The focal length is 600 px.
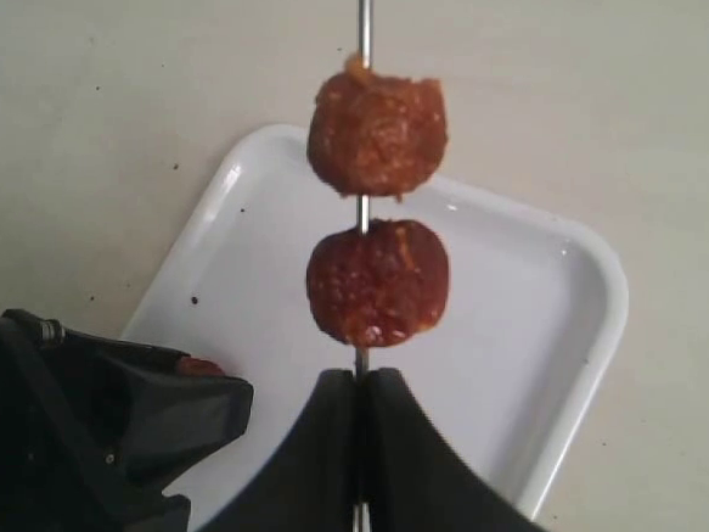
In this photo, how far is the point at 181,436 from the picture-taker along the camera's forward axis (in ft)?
0.655

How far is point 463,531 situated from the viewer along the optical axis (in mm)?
67

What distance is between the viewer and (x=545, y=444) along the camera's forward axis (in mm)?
195

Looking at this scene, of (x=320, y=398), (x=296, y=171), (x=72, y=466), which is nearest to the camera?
(x=320, y=398)

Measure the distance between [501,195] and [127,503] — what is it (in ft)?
0.540

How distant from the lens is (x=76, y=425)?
149mm

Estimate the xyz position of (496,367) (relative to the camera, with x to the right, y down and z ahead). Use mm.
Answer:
(50, 35, 212)

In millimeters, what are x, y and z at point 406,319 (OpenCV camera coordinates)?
(10, 10, 111)

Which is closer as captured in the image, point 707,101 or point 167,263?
point 707,101

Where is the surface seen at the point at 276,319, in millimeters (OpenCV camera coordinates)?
(-33, 23, 258)

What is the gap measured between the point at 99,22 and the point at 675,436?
398 millimetres

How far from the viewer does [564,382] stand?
0.652 ft

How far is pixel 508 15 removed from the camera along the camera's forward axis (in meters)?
0.256

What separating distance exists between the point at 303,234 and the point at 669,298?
14.5cm

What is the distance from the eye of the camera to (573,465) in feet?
0.636

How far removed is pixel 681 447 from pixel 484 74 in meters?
0.158

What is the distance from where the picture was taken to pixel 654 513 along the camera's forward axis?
18.1 cm

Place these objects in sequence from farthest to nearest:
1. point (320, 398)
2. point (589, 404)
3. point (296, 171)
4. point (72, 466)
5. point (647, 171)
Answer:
point (296, 171) → point (647, 171) → point (589, 404) → point (72, 466) → point (320, 398)

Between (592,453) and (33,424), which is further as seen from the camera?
(592,453)

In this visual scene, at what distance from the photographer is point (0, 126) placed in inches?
16.05

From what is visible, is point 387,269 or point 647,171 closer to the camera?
point 387,269

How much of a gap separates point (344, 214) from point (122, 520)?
0.508ft

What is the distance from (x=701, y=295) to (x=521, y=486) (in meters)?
0.083
